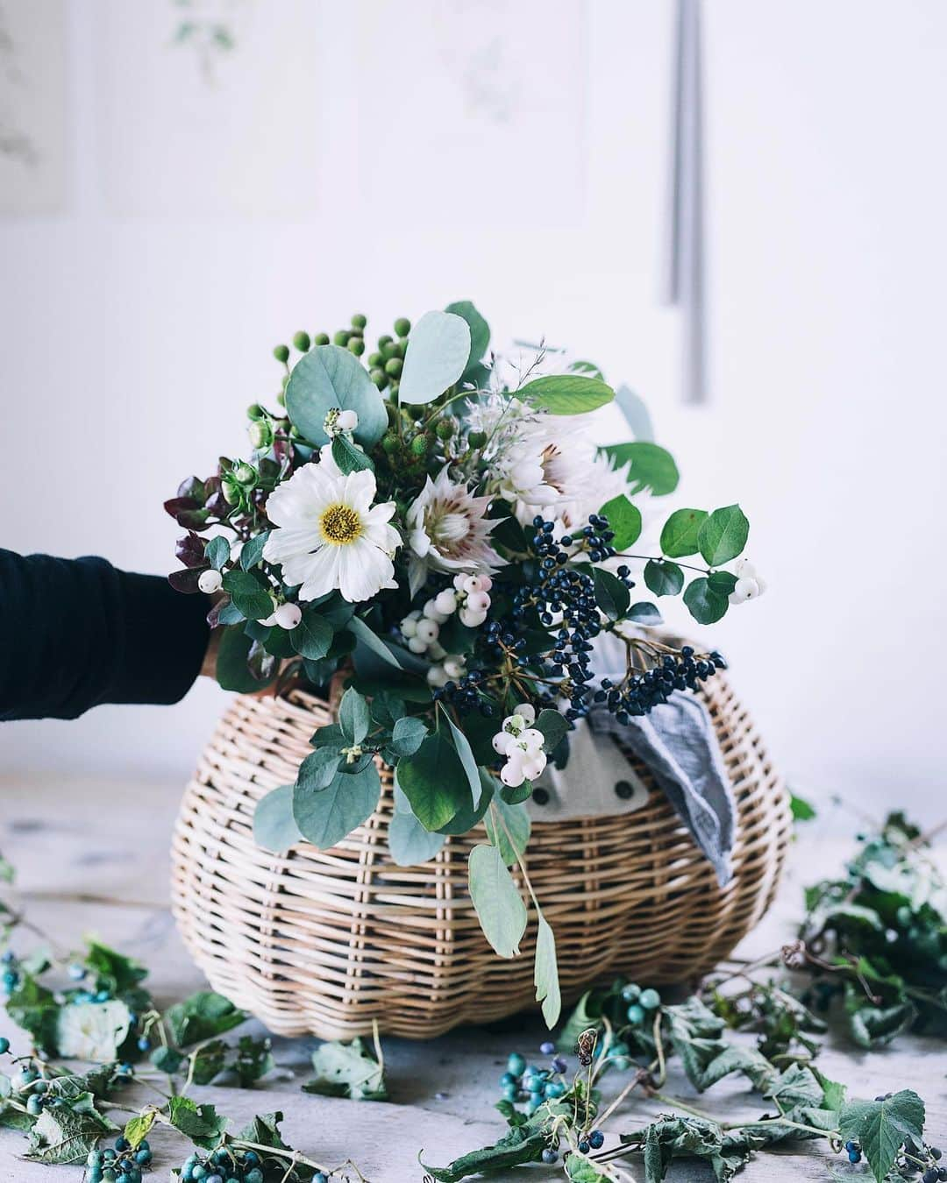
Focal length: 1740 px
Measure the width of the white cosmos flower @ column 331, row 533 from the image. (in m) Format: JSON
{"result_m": 0.074}
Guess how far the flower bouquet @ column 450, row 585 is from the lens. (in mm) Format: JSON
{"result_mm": 989}
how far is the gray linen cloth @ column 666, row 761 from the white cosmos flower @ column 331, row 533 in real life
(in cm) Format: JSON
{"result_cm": 28.2}
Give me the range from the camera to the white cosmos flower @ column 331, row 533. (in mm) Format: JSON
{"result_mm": 897}
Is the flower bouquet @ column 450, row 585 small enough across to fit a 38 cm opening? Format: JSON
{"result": true}
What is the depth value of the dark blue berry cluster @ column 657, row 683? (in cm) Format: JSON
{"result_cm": 93.7}
